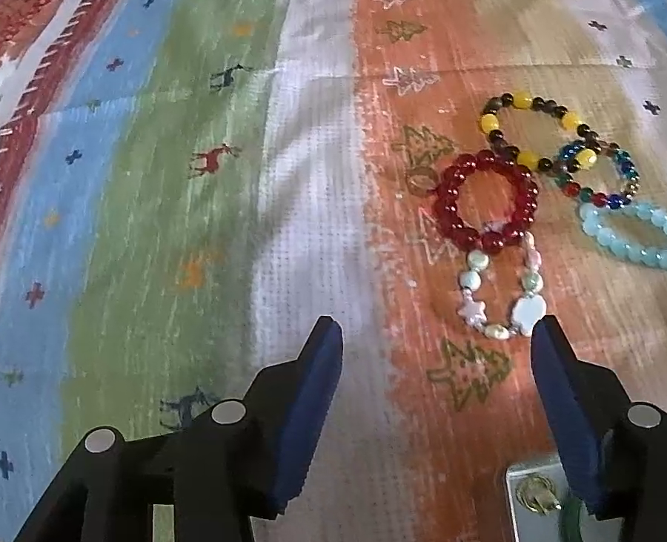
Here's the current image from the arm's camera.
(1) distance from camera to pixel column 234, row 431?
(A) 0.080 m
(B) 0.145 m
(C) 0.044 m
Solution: (A) 0.080 m
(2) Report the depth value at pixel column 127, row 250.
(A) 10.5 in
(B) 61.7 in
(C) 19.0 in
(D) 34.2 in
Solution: (A) 10.5 in
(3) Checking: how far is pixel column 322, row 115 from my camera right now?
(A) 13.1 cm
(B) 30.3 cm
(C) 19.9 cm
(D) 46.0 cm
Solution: (B) 30.3 cm
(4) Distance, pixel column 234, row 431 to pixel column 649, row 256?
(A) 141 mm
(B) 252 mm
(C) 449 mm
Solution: (B) 252 mm
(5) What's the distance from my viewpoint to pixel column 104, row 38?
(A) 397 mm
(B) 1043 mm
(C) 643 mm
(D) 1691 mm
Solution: (A) 397 mm
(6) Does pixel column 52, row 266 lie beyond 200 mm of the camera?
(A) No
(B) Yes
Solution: (B) Yes
